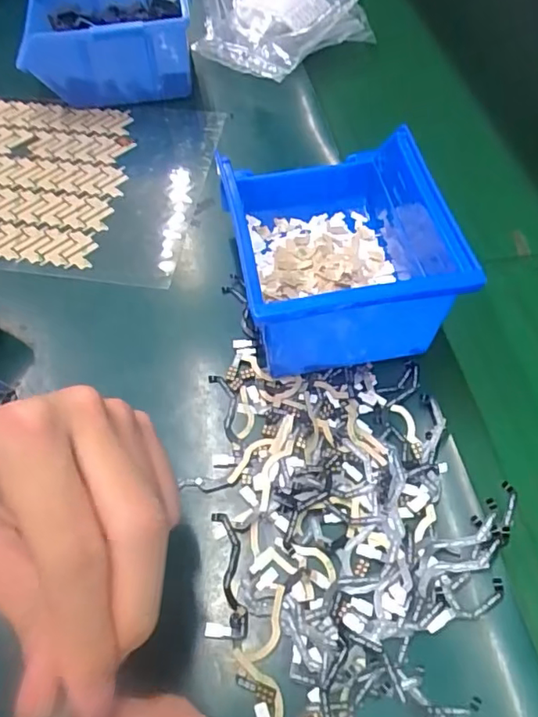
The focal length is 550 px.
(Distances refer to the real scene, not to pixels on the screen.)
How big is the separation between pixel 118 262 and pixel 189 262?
4.6cm

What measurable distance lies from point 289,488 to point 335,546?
33 mm

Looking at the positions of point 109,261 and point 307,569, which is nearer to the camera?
point 307,569

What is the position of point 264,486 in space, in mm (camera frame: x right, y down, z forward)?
(-2, 62, 272)

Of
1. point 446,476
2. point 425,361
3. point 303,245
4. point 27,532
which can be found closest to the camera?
point 27,532

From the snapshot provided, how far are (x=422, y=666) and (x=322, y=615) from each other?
44mm

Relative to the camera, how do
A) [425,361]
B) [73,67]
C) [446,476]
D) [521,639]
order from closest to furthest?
[521,639] < [446,476] < [425,361] < [73,67]

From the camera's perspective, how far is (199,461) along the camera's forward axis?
28.1cm

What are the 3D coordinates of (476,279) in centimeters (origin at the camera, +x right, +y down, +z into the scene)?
(9.3, -3.6, 25.1)

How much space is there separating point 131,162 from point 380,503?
0.30 meters

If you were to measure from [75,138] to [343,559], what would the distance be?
361 mm

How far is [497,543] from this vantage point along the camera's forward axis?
9.87 inches

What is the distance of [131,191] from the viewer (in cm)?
38.8

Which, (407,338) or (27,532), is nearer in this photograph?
(27,532)

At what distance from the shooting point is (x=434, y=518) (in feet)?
0.86

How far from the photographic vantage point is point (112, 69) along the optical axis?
0.41 meters

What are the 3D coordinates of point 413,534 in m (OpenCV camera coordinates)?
(0.066, 0.081, 0.259)

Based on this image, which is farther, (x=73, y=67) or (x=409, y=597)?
(x=73, y=67)

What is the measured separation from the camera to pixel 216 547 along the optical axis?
26.0 centimetres

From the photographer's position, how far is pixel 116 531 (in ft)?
0.55

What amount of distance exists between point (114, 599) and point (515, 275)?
315mm

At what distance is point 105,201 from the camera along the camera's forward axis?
383 mm

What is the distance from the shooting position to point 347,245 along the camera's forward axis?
0.35 metres
